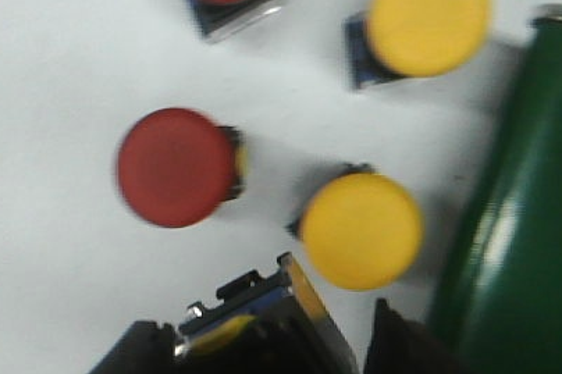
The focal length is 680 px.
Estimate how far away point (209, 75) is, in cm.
29.0
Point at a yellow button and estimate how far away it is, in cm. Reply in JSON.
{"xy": [429, 11], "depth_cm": 21.5}
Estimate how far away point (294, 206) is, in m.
0.294
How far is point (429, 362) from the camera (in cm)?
10.5
